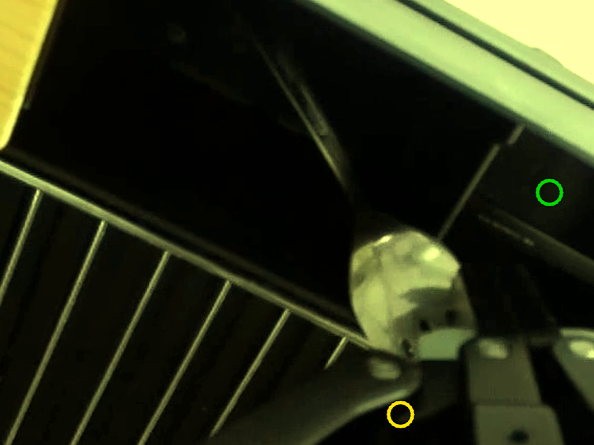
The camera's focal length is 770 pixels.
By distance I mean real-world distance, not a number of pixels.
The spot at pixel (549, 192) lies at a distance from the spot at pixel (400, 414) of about 0.074 metres.
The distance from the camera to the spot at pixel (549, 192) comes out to 0.168 metres.
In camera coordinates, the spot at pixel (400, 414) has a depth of 0.117 metres.
